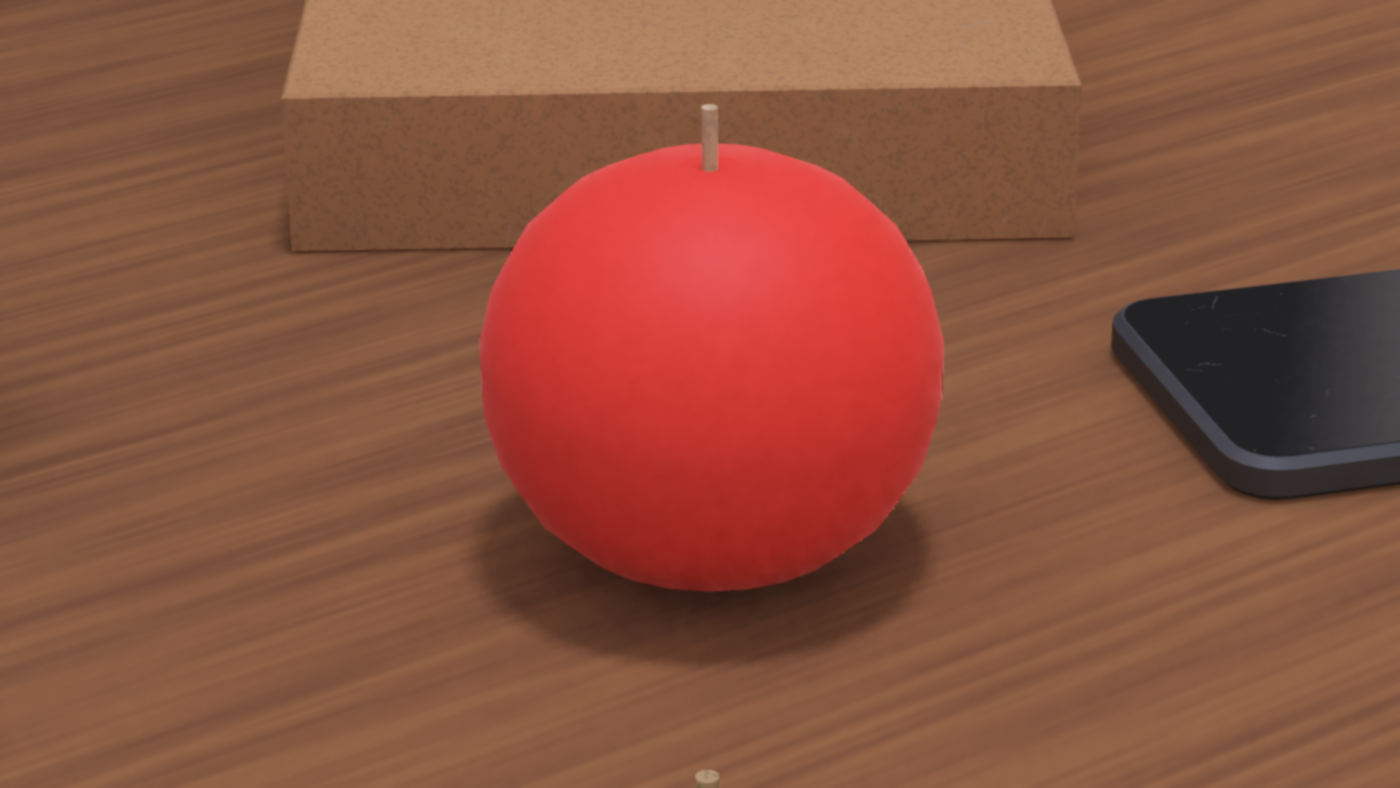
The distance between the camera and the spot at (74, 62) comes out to twenty-nine inches.
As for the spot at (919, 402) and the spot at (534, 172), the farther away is the spot at (534, 172).
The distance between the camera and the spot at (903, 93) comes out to twenty-five inches.
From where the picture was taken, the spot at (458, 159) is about twenty-five inches away.
